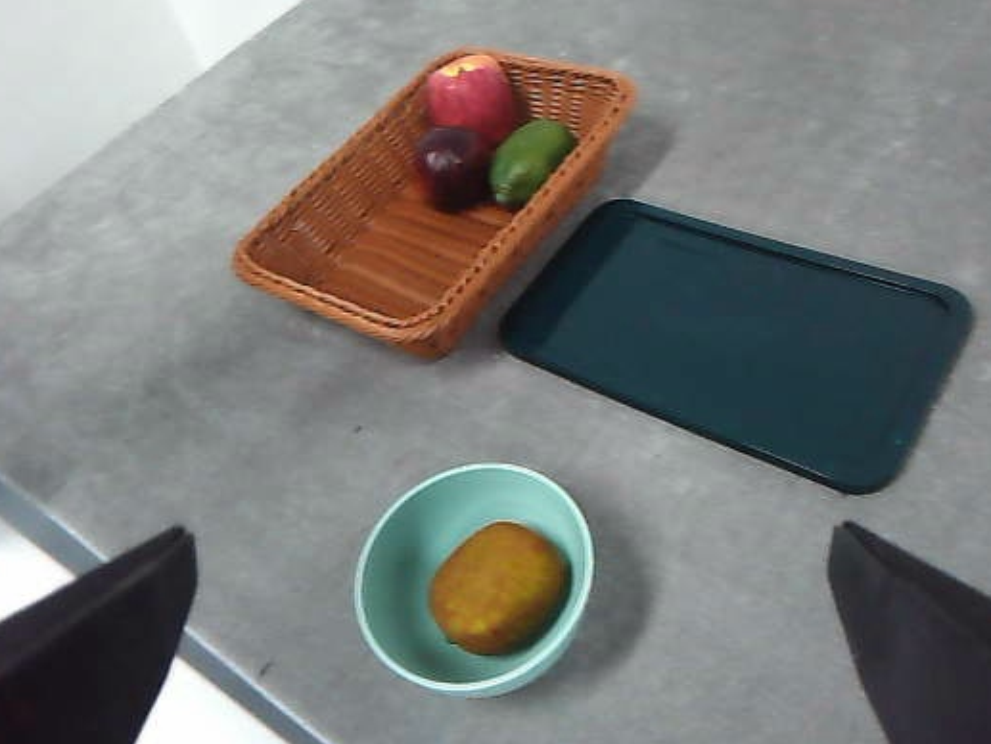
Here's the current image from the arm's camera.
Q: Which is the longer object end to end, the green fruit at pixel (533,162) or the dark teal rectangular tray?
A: the dark teal rectangular tray
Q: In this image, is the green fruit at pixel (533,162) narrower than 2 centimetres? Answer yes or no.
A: no
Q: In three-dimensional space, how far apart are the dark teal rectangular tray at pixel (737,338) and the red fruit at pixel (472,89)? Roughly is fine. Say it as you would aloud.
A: twenty-nine centimetres
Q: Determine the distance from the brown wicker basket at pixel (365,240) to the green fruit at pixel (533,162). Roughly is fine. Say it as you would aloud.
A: fifteen centimetres
